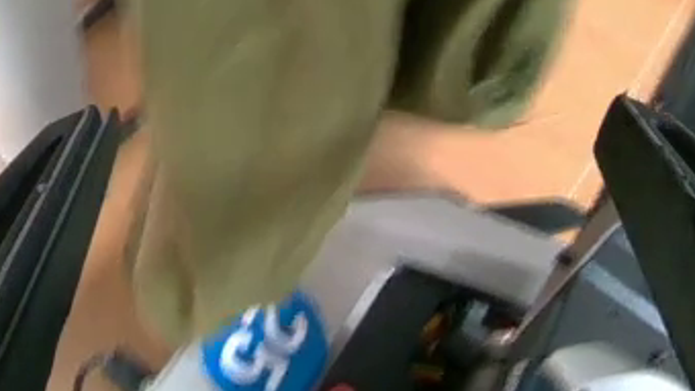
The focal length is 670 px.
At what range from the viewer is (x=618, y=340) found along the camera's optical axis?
372 millimetres

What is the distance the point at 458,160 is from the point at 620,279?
576 millimetres

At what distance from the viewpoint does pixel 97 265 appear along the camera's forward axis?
0.792m

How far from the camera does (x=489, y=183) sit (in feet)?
3.115

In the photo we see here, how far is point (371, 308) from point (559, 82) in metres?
0.639

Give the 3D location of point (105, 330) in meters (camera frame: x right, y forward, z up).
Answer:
(-0.278, 0.754, -0.153)

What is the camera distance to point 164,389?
50.9 centimetres

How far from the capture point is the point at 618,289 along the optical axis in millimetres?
382

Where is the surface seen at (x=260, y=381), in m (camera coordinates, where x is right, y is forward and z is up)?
(-0.068, 0.518, -0.142)

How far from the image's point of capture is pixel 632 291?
383 mm

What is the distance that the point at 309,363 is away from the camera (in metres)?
0.532

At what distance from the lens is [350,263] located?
0.576 m

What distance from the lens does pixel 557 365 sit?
1.153 feet

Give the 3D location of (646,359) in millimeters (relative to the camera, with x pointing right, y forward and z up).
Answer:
(160, 370, -87)
